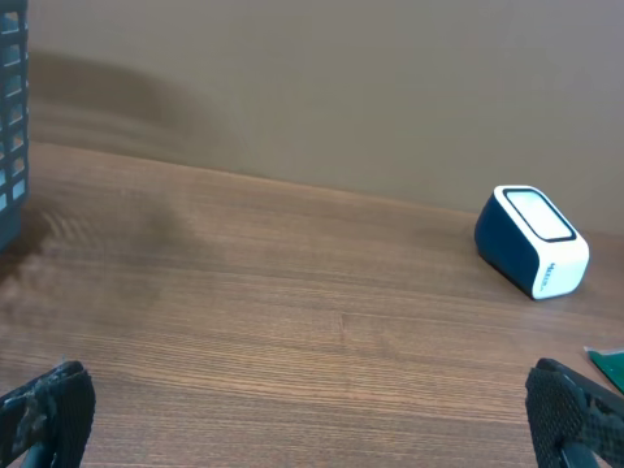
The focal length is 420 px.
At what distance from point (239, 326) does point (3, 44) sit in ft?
0.897

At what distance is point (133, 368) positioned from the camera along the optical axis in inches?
11.63

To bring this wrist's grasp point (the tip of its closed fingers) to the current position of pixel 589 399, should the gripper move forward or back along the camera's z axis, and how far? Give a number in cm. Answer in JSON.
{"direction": "back", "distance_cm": 1.9}

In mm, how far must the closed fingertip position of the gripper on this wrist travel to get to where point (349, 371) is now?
249

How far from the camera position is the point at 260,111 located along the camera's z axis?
1.889 feet

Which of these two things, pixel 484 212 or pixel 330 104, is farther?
pixel 330 104

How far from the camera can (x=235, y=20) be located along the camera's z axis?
0.517 meters

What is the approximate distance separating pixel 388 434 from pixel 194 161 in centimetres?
46.0

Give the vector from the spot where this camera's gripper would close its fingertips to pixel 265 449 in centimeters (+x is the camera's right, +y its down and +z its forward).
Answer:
(-2.8, 10.1, 16.9)

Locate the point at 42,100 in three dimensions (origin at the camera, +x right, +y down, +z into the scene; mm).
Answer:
(-360, -177, 558)

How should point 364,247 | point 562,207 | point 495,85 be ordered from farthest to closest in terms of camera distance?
point 562,207
point 495,85
point 364,247

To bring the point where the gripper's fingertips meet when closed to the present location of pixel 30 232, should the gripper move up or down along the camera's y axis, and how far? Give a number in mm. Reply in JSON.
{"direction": "up", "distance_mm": 36}

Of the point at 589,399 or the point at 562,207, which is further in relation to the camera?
the point at 562,207

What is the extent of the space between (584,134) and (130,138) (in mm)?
649

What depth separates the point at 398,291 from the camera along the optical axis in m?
0.438

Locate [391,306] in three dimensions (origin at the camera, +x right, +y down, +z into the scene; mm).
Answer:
(78, 71, 414)

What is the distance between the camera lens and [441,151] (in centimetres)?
61.4

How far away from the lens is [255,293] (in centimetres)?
39.3

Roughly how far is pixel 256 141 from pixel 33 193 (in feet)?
0.919

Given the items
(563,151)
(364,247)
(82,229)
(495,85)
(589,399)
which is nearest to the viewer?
(589,399)

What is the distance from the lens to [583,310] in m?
0.472

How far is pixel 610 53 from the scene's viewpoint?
0.550m

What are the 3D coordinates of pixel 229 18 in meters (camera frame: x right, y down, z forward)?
(-0.101, -0.264, 0.516)

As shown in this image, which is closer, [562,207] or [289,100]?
[289,100]

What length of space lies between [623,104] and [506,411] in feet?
1.647

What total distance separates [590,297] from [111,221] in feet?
1.834

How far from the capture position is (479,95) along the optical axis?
1.884ft
